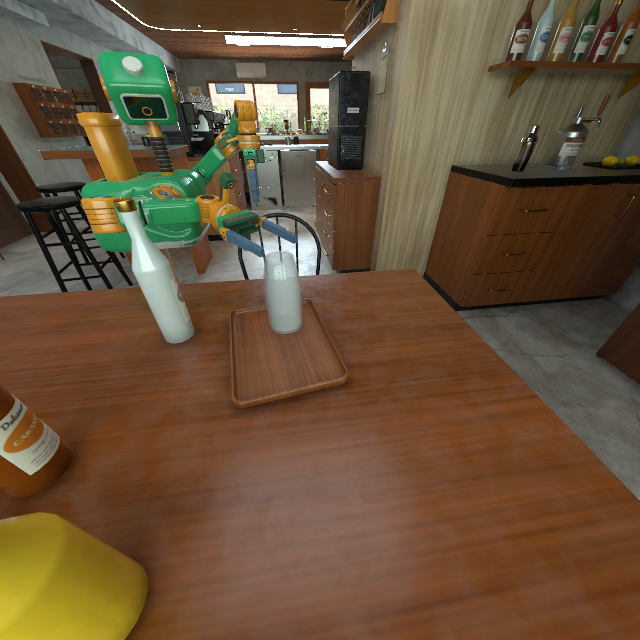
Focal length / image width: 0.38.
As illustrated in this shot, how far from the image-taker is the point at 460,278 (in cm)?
185.1

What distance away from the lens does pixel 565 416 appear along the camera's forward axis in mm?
1258

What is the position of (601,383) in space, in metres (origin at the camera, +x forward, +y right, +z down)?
(1.417, 1.524, 0.344)

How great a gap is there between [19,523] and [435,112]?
2.266m

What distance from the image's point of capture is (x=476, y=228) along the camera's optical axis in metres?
1.655

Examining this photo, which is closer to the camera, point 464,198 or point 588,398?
point 588,398

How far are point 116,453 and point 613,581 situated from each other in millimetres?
644

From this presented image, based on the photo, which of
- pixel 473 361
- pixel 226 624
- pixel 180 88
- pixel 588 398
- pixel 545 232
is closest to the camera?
pixel 226 624

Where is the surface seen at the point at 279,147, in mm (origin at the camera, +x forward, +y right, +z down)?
(3845, -595, -2534)

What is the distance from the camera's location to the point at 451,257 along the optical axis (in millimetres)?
1931

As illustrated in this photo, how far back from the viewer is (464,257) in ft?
5.873

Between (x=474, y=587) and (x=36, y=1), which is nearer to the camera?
(x=474, y=587)

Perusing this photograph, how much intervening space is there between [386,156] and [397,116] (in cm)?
23.7

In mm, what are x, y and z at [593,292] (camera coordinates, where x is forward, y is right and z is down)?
(1958, 2045, -206)

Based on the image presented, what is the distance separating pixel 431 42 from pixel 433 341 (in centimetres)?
184.5

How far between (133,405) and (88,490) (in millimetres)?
136

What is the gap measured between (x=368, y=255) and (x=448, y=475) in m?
2.109

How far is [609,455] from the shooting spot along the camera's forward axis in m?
1.109

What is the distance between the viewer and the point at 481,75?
1.573m

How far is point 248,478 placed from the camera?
369 mm

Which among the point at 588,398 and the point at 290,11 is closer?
the point at 588,398

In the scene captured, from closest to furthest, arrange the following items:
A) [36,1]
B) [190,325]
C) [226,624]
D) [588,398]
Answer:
[226,624] < [190,325] < [588,398] < [36,1]

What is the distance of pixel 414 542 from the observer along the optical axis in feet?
1.023
